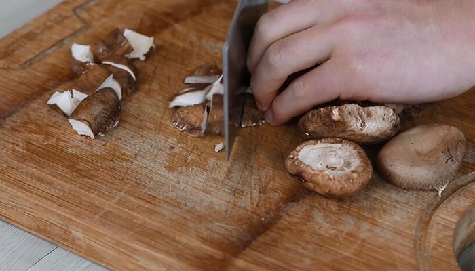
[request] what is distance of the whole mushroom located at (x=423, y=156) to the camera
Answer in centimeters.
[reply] ~49 centimeters.
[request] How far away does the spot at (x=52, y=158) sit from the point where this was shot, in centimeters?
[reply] ~51 centimeters.
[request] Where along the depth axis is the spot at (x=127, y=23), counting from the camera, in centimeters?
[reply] ~62 centimeters.
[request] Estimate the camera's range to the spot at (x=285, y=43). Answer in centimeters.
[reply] ~51 centimeters.
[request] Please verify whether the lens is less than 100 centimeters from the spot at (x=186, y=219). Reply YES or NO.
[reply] YES.
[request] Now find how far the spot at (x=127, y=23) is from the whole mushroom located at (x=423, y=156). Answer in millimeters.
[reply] ~226 millimeters.
